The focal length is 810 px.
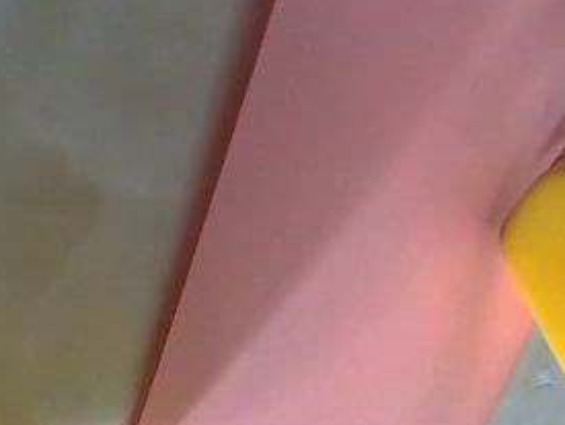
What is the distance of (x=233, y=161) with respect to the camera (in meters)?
0.083

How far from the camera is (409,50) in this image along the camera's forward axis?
94 mm

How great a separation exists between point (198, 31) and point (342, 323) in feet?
0.183

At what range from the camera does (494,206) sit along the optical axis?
0.128 metres

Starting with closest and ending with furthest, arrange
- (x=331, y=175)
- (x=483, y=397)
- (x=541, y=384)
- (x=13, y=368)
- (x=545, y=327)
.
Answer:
(x=13, y=368), (x=331, y=175), (x=545, y=327), (x=483, y=397), (x=541, y=384)

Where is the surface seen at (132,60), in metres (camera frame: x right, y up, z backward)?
(-0.013, 0.013, -0.068)

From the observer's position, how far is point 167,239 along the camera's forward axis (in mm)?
82

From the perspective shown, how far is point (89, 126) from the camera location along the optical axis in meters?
0.068

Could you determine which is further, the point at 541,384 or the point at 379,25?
the point at 541,384

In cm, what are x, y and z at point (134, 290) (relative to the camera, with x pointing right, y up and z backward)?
(-1.5, -0.8, -8.2)

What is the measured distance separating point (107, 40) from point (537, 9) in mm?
65

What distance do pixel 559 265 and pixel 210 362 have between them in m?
0.051

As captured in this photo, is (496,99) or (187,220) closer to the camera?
(187,220)

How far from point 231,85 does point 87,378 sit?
0.034 metres

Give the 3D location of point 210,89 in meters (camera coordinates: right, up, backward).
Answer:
(-0.007, 0.012, -0.076)

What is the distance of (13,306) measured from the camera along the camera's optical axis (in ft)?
0.237

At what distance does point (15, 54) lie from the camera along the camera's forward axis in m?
0.060

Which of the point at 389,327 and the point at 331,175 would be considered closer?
the point at 331,175

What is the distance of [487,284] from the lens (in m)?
0.142

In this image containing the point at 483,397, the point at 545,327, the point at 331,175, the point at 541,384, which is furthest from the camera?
the point at 541,384

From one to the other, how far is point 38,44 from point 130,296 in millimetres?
31

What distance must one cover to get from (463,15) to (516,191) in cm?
4.2

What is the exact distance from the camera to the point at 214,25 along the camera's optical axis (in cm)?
7.2
